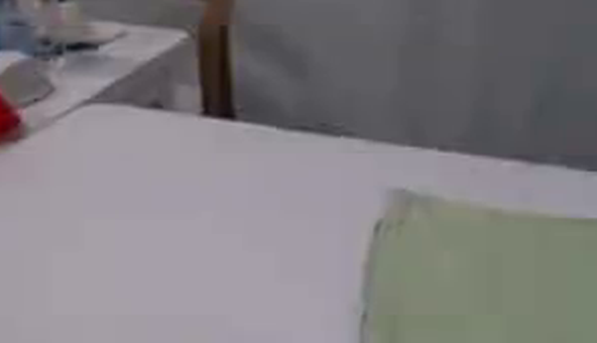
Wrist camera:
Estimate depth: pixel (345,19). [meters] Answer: 1.87 m.
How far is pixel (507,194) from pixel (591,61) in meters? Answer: 1.35 m.
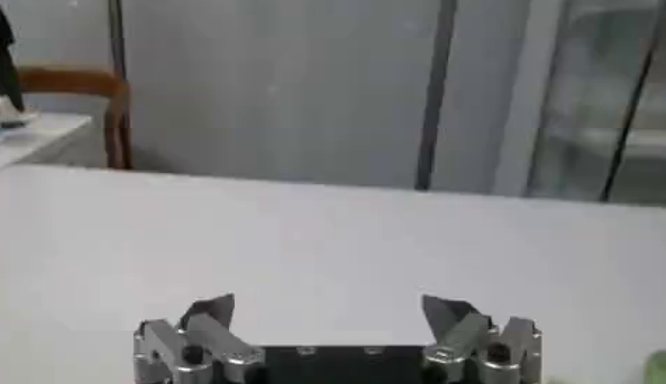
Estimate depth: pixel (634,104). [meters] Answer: 1.12 m.
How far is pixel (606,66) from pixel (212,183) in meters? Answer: 1.11 m.
